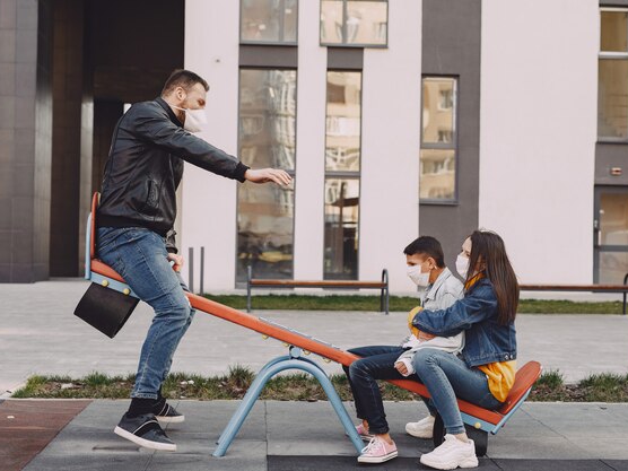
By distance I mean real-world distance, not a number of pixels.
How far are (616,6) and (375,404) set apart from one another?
1981cm

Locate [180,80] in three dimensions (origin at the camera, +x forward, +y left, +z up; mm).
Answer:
(5589, 794, 918)

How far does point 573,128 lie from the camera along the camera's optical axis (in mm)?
22233

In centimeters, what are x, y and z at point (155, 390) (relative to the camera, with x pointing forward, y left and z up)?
(531, 89, -87)

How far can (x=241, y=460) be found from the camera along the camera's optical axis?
16.5ft

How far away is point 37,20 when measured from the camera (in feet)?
75.2

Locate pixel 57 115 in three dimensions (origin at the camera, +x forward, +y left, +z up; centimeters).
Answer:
(2807, 764, 356)

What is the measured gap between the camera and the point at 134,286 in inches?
208

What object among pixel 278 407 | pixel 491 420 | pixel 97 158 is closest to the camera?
pixel 491 420

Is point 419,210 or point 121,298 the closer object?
point 121,298

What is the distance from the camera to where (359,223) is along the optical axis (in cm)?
2180

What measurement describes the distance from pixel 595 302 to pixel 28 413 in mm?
15304

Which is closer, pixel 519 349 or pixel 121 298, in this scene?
pixel 121 298

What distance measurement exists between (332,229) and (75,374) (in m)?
14.1

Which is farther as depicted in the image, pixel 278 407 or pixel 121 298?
pixel 278 407

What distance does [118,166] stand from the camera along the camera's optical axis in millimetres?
5426

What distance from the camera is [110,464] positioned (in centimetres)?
488

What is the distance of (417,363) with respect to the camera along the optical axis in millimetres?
5083

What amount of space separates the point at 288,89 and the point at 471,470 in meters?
17.7

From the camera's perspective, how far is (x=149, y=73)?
30.4 metres

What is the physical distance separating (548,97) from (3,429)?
18.7 m

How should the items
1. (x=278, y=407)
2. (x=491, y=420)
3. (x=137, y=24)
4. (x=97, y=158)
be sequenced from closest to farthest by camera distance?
(x=491, y=420) → (x=278, y=407) → (x=137, y=24) → (x=97, y=158)

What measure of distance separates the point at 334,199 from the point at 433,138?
2.78 m
